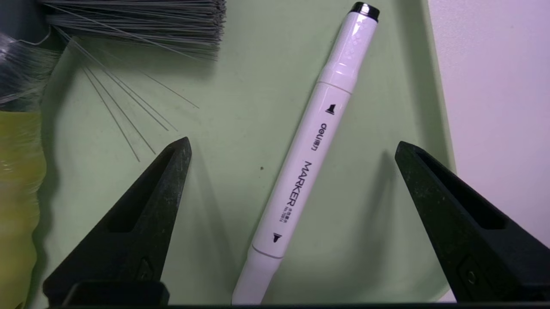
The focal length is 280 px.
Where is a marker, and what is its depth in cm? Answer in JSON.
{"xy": [309, 159], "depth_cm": 11.8}
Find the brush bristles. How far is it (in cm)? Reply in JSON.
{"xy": [137, 21], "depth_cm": 9.8}
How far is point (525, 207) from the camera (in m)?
0.144
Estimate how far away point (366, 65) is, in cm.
12.8
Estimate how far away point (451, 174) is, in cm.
9.6
